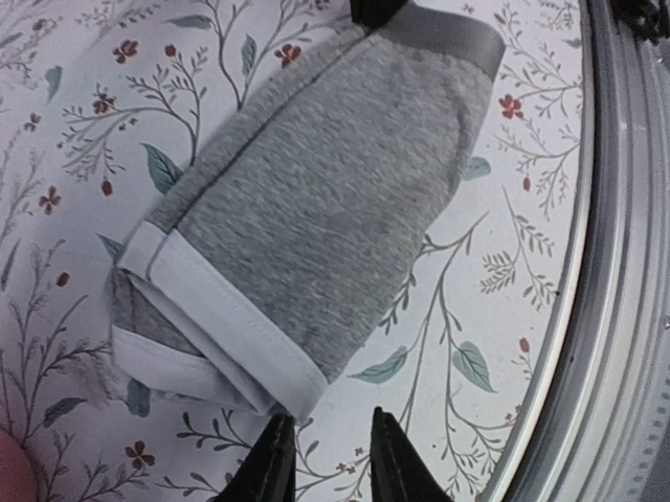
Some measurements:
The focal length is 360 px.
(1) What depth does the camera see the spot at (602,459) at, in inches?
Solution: around 6.2 in
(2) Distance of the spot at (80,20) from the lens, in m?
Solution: around 0.158 m
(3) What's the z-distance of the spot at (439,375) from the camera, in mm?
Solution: around 154 mm
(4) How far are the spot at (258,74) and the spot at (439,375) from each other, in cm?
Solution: around 17.3 cm
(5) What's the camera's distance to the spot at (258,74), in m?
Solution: around 0.165 m
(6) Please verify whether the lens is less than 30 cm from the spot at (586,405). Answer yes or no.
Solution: yes
